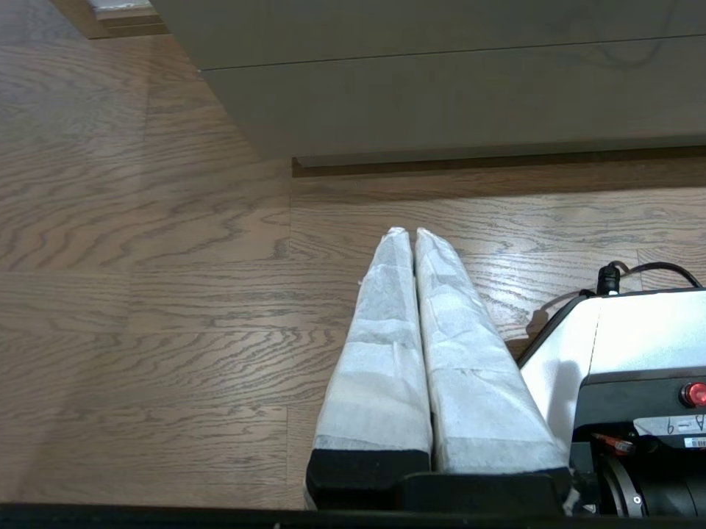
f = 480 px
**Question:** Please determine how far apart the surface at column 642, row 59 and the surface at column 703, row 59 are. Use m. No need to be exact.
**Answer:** 0.08 metres.

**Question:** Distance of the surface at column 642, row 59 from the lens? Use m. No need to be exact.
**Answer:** 0.59 metres.

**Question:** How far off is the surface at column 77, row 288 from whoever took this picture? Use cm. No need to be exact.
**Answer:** 94 centimetres.

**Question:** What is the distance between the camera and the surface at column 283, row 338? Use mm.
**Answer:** 872 millimetres.

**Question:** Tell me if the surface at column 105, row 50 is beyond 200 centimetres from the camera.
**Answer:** No.

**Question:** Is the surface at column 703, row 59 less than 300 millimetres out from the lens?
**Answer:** No.

